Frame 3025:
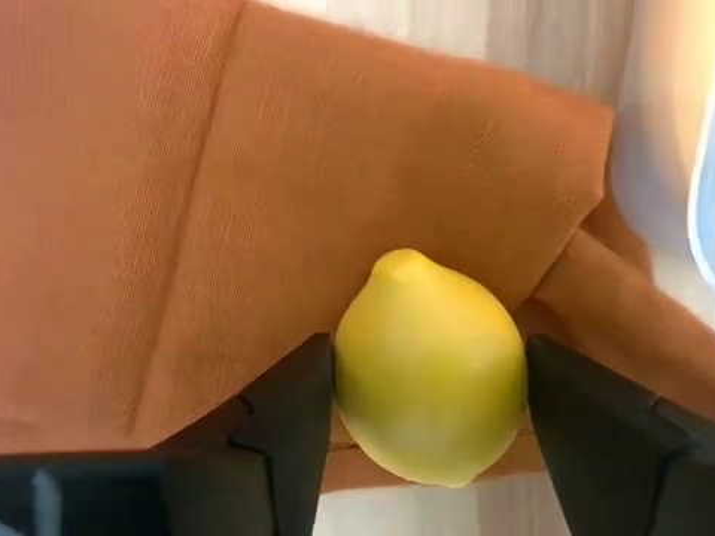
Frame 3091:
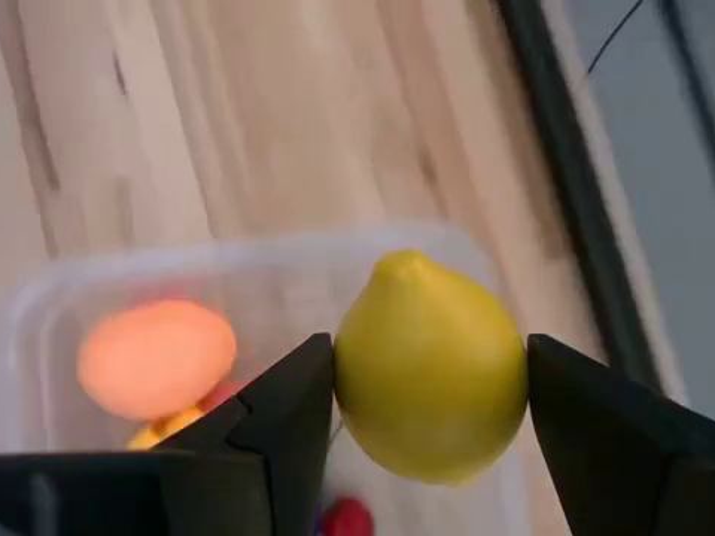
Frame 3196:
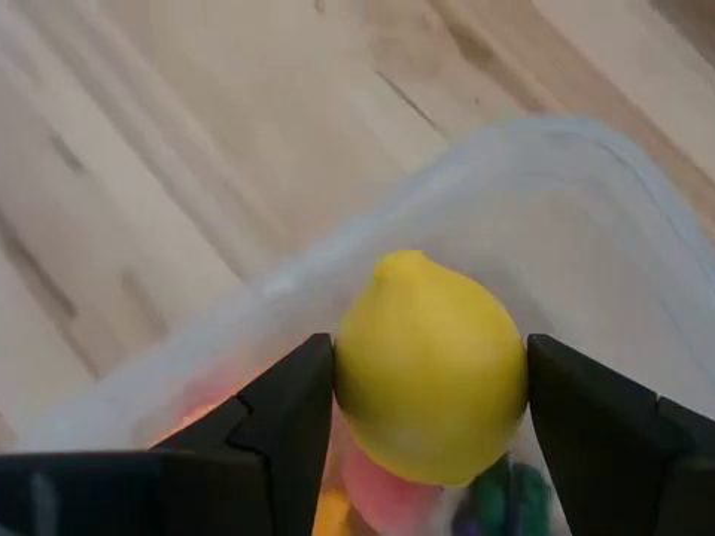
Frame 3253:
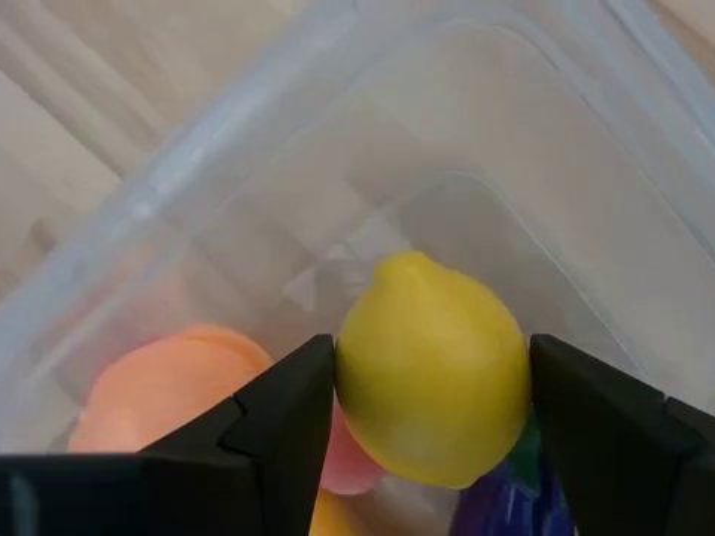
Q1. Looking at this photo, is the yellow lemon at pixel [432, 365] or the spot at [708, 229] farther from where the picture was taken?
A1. the spot at [708, 229]

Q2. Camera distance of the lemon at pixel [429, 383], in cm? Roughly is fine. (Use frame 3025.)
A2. 9 cm

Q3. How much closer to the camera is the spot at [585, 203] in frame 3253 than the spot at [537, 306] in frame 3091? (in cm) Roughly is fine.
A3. 13 cm

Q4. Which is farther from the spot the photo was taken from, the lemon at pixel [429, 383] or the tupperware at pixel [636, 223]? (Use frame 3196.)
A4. the tupperware

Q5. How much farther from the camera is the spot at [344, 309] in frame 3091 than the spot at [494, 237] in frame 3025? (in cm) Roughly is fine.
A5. 14 cm

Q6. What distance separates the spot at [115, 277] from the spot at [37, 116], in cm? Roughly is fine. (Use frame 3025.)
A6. 4 cm

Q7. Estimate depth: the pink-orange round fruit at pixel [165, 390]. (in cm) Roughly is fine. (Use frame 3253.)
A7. 11 cm

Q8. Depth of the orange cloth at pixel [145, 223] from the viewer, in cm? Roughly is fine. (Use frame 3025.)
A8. 11 cm

